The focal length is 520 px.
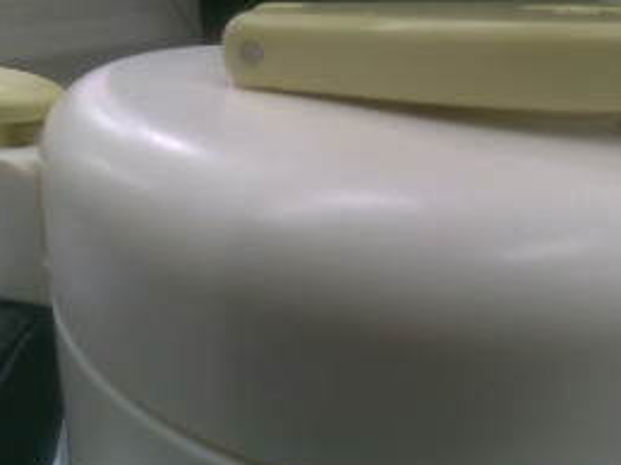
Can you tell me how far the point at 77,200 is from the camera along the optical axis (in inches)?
1.91

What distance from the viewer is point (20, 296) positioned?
6.8cm

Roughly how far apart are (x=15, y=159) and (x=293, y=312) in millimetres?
42

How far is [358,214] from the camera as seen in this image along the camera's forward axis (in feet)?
0.14

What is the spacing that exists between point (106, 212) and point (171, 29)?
4.976 ft

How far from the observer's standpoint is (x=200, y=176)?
0.04 metres

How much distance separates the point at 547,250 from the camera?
4.1 cm

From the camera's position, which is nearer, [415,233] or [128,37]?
[415,233]

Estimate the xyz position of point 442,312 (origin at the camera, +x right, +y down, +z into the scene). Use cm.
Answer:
(1.0, 0.6, 4.0)

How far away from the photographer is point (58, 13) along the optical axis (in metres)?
1.21

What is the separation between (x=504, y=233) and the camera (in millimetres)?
41

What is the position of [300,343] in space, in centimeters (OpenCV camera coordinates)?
(-0.1, 0.9, 4.2)

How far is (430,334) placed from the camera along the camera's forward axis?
0.132 ft

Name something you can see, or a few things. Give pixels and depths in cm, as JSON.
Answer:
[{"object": "cream lid", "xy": [389, 257], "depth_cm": 4.0}]

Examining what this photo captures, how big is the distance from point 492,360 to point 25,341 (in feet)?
0.18
